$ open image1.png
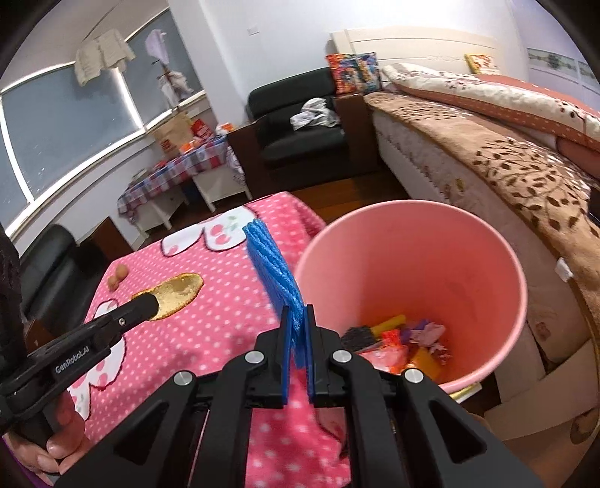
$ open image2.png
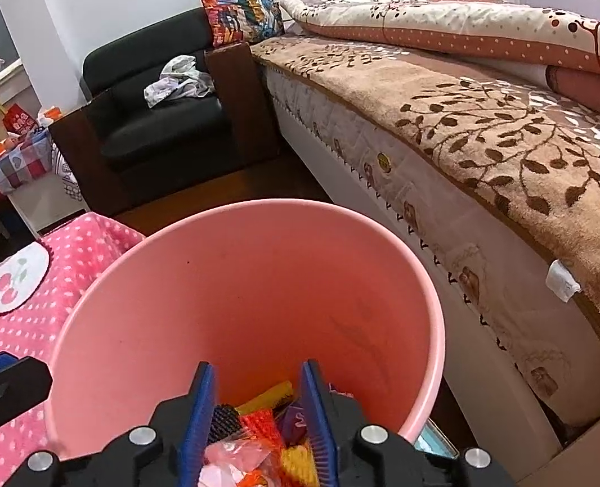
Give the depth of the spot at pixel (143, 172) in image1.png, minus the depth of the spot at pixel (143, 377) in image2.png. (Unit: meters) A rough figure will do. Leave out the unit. 1.5
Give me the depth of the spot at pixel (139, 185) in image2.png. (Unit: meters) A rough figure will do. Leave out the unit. 1.4
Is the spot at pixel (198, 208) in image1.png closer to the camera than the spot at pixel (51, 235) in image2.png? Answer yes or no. no
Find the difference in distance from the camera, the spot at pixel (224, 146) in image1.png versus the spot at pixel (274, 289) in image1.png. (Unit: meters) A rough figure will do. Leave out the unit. 1.2
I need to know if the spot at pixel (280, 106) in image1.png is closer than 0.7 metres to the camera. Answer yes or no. no
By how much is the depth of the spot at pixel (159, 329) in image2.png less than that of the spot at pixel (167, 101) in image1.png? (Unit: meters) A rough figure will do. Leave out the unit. 1.2
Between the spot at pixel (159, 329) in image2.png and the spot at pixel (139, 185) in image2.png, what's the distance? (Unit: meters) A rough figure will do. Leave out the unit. 1.3
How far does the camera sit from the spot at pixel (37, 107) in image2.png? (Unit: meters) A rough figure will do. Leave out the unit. 1.6
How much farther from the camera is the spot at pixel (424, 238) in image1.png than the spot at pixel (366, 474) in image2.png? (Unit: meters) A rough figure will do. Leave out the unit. 0.2
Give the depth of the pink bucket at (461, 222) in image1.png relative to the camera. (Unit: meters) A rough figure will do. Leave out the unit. 0.2
